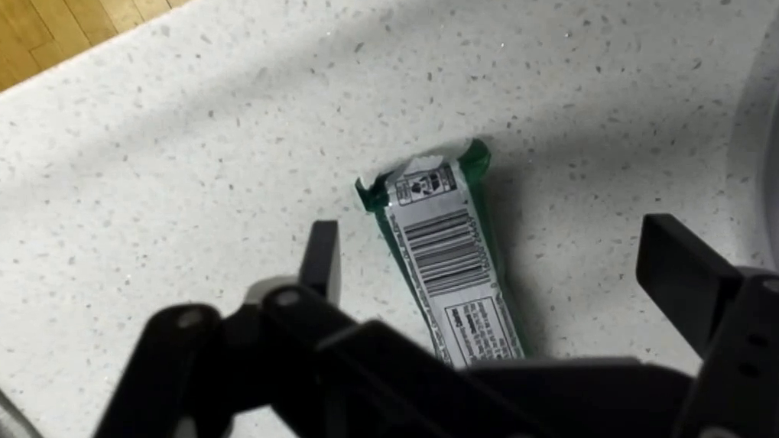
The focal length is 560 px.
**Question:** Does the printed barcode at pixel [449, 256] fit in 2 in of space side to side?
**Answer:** yes

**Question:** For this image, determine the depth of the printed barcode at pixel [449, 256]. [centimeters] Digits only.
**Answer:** 21.1

